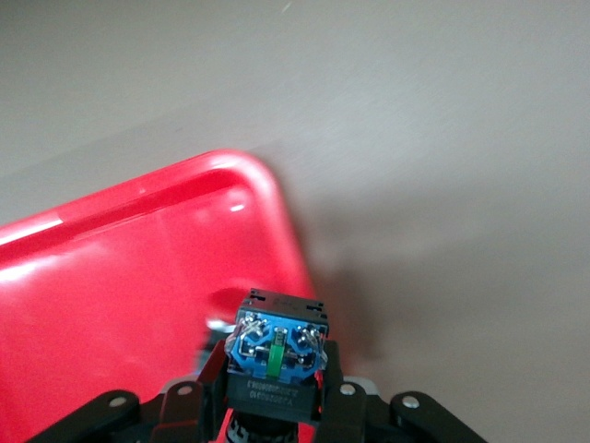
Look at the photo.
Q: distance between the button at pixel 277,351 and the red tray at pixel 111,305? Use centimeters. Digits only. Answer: 22.3
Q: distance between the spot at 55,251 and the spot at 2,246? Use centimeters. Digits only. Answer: 3.4
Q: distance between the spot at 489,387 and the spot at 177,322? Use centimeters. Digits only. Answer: 24.4
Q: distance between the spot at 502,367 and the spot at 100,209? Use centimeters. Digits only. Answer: 31.4
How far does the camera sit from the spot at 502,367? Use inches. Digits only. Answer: 10.3
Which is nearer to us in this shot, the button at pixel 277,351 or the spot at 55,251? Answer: button at pixel 277,351
